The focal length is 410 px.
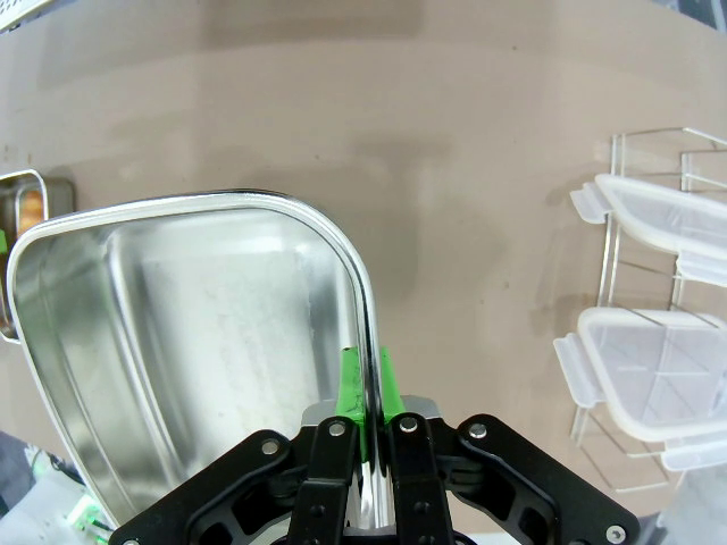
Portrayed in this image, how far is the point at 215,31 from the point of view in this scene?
314 mm

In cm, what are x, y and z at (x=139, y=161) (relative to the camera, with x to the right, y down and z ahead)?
(-21.6, -11.6, 34.5)

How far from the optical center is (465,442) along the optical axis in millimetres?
96

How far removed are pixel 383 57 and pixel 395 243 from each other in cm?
16.1

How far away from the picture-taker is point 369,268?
35.1cm

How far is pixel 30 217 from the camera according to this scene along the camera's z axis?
327 mm

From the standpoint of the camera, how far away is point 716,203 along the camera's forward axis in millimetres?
286

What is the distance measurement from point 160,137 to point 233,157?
8.0 centimetres

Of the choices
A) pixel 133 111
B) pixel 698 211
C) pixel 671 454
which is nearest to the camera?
pixel 671 454

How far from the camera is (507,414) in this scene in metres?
0.373

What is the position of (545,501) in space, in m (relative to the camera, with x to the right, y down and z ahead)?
(0.039, 0.047, 0.074)

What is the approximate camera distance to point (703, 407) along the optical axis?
0.227 meters

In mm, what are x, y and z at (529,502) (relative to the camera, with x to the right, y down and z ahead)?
(38, 50, 79)

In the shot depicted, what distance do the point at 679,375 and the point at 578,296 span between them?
121 millimetres

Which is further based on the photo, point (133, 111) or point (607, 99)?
point (133, 111)

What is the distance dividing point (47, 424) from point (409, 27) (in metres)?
0.645

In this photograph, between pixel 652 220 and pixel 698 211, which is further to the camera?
pixel 698 211

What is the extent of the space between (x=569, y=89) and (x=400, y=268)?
0.223m

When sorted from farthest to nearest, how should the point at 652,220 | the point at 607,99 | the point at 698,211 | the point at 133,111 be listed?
the point at 133,111, the point at 607,99, the point at 698,211, the point at 652,220

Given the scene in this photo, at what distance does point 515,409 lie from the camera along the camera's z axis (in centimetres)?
37.1

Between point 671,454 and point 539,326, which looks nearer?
point 671,454

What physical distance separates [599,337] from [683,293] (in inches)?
5.60

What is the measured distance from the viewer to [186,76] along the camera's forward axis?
0.325 metres
